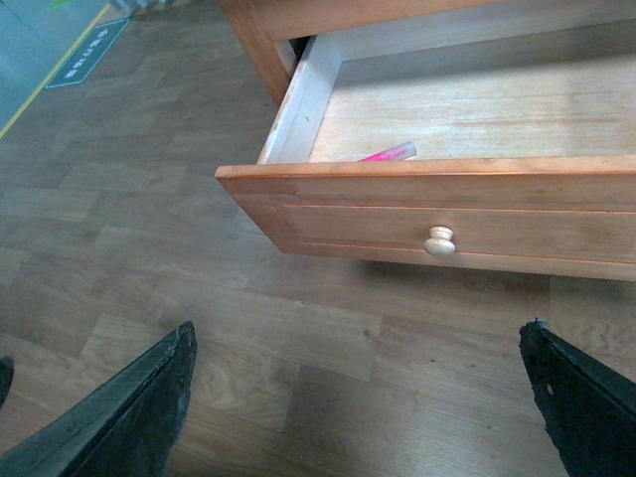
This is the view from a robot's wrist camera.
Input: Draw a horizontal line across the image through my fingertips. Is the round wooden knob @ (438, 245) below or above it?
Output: above
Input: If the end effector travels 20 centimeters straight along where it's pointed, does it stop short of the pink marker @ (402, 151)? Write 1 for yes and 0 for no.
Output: 1
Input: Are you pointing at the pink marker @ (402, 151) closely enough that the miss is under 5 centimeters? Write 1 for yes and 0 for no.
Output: 0
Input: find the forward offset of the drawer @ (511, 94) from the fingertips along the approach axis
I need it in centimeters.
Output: 36 centimeters
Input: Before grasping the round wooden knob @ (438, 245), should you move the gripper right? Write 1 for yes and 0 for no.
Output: 1
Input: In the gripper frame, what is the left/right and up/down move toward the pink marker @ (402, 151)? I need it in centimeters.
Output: 8 centimeters right, 5 centimeters down
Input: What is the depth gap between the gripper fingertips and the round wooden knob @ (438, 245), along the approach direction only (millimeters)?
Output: 195 millimeters
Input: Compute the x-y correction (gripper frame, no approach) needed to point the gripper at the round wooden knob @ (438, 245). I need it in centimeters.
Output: 9 centimeters right, 9 centimeters down
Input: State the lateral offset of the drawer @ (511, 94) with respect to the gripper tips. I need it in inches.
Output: 8 inches right
